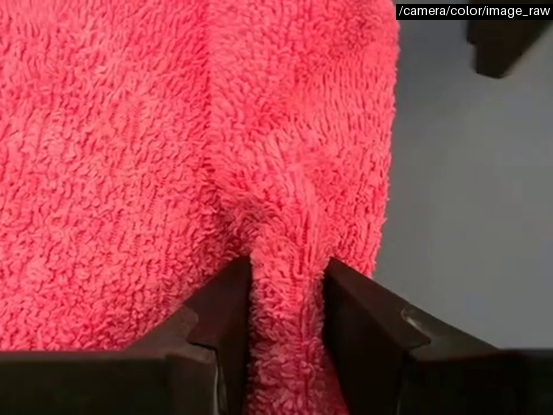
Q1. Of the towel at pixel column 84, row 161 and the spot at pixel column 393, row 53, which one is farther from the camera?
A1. The spot at pixel column 393, row 53.

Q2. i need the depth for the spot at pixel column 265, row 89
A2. 0.108 m.

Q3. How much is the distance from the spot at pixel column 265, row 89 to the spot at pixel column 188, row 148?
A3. 0.028 m.

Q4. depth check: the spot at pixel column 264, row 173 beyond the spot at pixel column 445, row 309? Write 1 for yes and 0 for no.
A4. 0

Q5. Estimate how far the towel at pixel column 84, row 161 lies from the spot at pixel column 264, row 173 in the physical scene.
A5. 0.050 m.

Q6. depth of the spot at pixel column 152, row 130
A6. 0.107 m.

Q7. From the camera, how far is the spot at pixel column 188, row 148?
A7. 0.108 m.

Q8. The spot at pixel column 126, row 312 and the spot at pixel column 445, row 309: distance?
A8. 0.101 m.

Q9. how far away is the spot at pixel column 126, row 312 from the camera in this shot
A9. 0.096 m.

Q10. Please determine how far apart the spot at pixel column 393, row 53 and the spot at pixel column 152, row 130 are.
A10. 0.079 m.

